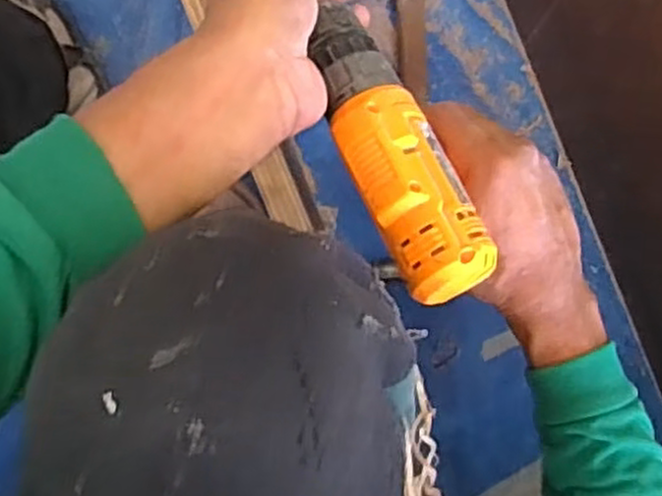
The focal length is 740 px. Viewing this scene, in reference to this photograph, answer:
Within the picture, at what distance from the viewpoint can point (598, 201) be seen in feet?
2.37

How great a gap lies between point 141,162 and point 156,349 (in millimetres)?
106

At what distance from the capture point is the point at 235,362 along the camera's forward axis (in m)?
0.26

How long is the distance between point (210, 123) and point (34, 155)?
68mm

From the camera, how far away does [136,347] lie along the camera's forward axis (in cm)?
25.8

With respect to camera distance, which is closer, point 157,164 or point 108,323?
point 108,323

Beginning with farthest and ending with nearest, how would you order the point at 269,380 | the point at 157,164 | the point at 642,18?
the point at 642,18 → the point at 157,164 → the point at 269,380

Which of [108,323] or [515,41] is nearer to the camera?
[108,323]

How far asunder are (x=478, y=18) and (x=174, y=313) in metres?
0.58

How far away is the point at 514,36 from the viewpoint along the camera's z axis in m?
0.74

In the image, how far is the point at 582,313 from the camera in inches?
16.88

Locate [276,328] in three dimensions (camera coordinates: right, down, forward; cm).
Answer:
(-1.7, 2.7, 26.7)

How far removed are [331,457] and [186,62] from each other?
0.18 meters

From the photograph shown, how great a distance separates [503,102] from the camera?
74.5 centimetres

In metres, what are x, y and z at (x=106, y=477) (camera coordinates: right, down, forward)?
(-0.068, 0.071, 0.262)

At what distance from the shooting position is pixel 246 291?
271 millimetres

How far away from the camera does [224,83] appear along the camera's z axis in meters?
0.34

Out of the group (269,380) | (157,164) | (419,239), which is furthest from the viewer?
(419,239)

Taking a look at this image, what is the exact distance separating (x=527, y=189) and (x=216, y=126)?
0.592ft

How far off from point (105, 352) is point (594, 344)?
0.925 ft

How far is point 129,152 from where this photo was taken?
0.33 m

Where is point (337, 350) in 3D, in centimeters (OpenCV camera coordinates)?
(0.4, 3.6, 27.8)
